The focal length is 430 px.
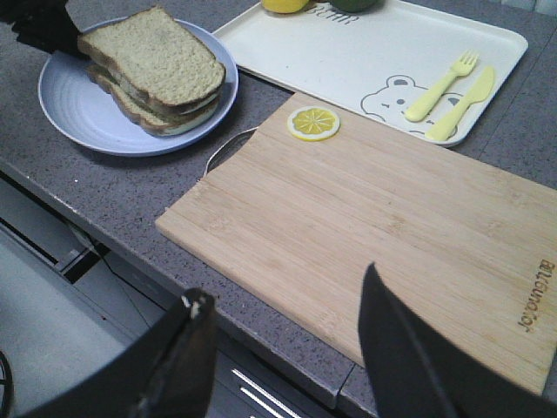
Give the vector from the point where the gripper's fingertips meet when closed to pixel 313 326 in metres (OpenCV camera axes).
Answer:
(0.026, 0.066, 0.213)

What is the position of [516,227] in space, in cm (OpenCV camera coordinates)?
(20.9, 2.5, 37.5)

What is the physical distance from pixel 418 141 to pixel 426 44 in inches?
8.44

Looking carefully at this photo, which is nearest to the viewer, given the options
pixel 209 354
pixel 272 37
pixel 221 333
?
pixel 209 354

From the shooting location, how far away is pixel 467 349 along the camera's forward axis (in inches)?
12.19

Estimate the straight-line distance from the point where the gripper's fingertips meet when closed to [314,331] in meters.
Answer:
0.229

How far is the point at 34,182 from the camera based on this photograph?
1.531 ft

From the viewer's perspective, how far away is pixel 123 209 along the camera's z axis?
1.419 ft

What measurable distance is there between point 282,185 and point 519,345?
0.234m

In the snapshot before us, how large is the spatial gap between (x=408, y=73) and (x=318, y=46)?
0.134 m

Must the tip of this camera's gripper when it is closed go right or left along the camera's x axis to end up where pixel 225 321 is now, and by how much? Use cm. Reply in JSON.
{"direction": "left", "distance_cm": 4.5}

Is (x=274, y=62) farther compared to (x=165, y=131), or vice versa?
(x=274, y=62)

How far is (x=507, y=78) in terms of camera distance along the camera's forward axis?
0.538m

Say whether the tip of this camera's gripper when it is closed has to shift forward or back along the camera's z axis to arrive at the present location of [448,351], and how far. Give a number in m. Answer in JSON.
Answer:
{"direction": "back", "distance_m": 0.038}

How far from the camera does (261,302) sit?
1.174 feet

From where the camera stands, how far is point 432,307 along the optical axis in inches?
13.05

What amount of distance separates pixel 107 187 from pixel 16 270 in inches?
45.87

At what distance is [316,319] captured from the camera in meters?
0.331

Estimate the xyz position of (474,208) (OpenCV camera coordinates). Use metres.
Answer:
(0.180, 0.009, 0.391)

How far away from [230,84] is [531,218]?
0.348m

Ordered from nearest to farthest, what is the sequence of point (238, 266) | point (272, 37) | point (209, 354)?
point (209, 354) → point (238, 266) → point (272, 37)

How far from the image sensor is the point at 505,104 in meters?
0.506

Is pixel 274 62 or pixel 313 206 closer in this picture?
pixel 313 206

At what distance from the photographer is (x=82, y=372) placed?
3.841ft

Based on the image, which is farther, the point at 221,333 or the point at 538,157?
the point at 538,157

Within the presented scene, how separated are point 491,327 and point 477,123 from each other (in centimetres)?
25.7

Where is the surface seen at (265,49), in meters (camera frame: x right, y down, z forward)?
(-0.014, -0.211, 0.606)
